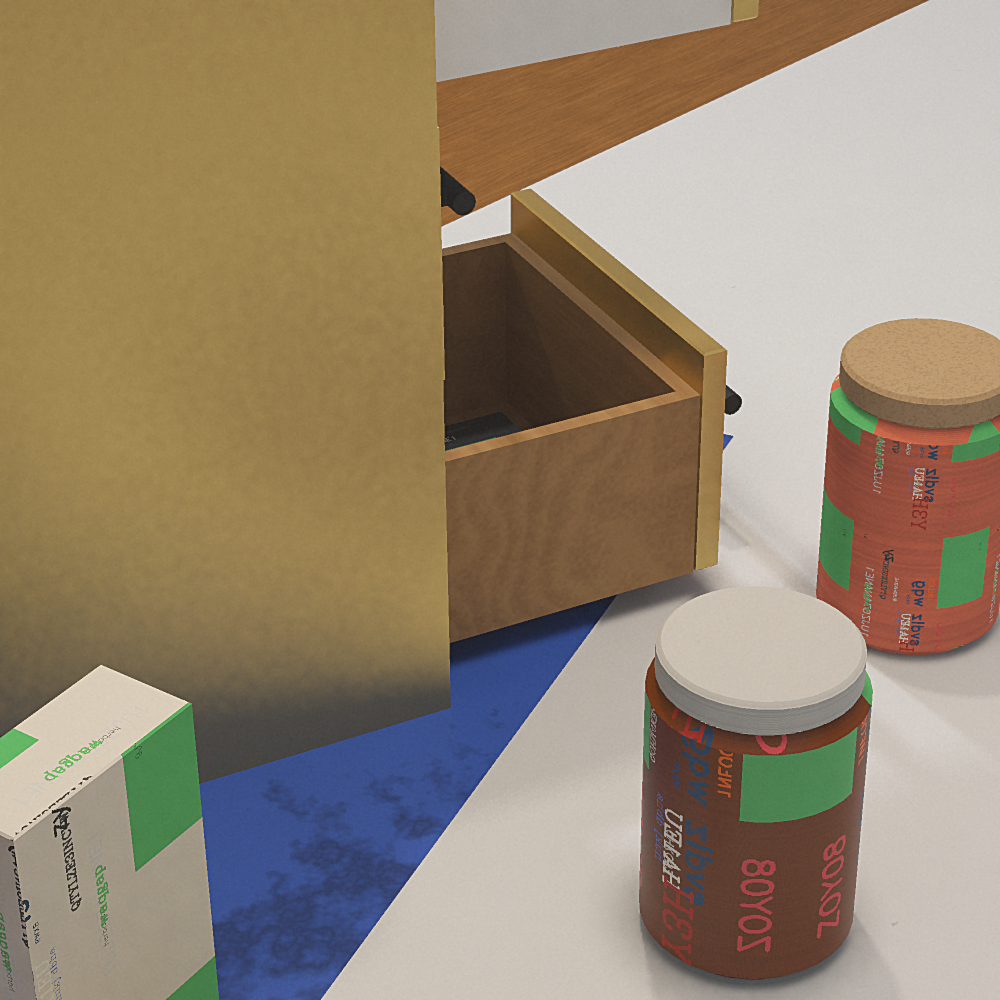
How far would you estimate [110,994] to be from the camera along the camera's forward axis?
0.830m

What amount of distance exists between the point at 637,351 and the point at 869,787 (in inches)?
9.20

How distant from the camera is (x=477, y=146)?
10.949 ft

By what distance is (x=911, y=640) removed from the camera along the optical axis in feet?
3.689

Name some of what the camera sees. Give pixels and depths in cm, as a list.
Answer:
- jar (914,486): 108.2 cm

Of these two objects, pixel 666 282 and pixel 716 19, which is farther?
pixel 666 282

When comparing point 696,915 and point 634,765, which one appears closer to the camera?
point 696,915

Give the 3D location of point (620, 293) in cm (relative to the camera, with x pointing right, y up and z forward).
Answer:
(5.7, 9.7, 116.4)

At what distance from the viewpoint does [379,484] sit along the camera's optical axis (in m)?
1.026

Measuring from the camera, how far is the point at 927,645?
112.6 centimetres

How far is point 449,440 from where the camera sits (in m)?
1.210

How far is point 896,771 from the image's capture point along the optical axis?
106.3 cm

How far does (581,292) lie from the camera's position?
1203 millimetres

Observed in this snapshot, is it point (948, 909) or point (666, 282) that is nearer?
point (948, 909)

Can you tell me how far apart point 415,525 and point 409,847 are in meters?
0.134

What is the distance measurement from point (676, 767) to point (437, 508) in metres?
0.188

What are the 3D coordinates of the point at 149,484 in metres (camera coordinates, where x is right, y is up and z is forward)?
(-0.138, 0.006, 0.975)

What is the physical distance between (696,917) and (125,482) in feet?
0.909
